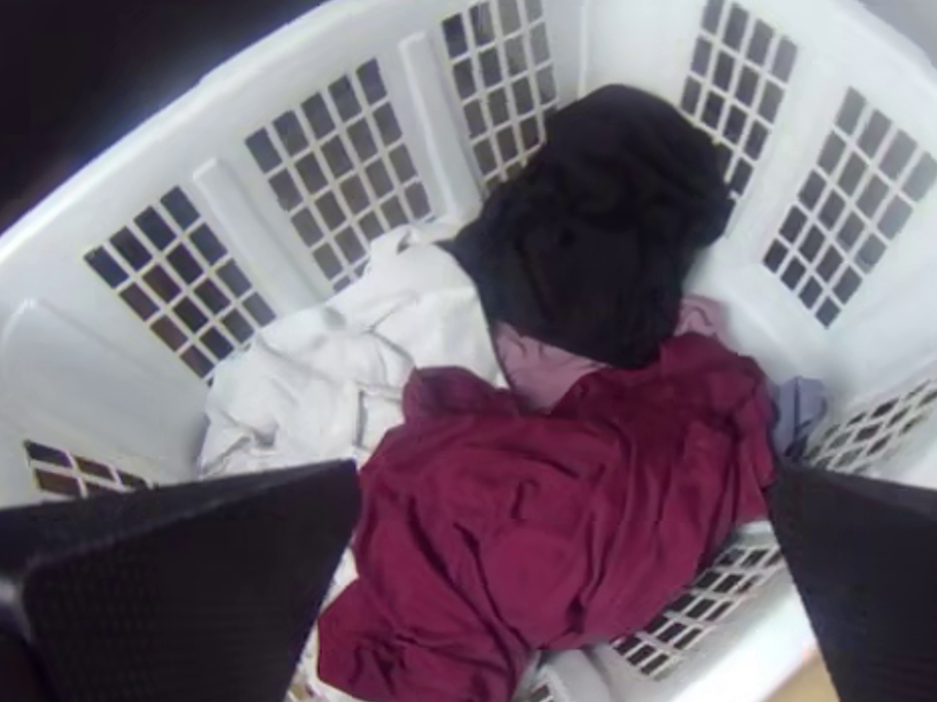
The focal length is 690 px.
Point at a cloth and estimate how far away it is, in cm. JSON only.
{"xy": [592, 230], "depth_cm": 50.7}
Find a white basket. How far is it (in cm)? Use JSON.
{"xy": [893, 270], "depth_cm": 42.8}
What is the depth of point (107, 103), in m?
0.79
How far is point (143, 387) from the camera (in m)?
0.43
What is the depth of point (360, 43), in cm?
39.7
